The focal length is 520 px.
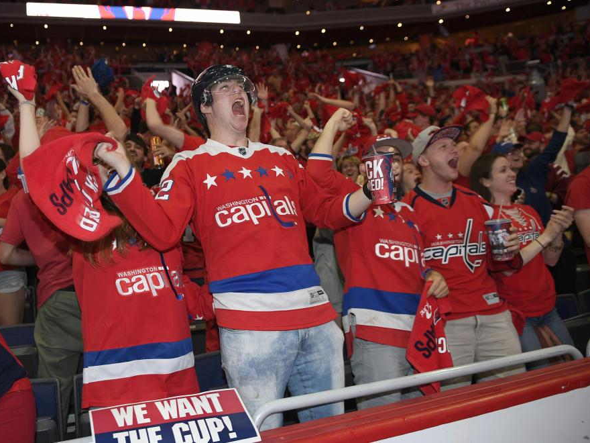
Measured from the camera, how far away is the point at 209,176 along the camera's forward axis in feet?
7.03

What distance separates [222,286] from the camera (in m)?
2.02

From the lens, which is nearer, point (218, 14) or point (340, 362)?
point (340, 362)

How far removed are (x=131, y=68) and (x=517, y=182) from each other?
18.6m

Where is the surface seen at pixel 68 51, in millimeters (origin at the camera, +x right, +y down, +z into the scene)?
(-9520, -7150, 21887)

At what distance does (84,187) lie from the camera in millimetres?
1790

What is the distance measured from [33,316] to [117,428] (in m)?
3.53

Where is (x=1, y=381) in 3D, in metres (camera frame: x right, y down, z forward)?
(-1.09, 0.59, 1.92)

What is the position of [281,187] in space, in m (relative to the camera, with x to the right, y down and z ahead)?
(-0.06, -0.14, 2.18)

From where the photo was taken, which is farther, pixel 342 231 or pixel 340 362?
pixel 342 231

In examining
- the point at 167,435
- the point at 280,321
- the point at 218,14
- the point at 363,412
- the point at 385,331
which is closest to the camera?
the point at 167,435

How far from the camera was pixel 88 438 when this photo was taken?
135cm

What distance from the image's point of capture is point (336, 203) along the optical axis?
7.67 ft

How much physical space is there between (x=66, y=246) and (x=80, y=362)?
93 cm

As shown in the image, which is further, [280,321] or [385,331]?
[385,331]

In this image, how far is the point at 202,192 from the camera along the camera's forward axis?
83.7 inches

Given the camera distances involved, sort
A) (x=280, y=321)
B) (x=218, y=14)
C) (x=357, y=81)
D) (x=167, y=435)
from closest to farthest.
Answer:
(x=167, y=435) → (x=280, y=321) → (x=357, y=81) → (x=218, y=14)

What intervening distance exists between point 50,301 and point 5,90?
38.3 ft

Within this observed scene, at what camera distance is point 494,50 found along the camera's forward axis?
22.9 metres

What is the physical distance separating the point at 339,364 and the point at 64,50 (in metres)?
22.9

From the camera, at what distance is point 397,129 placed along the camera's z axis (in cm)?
580

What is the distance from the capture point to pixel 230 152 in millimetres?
2230

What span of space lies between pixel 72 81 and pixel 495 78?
50.7 ft
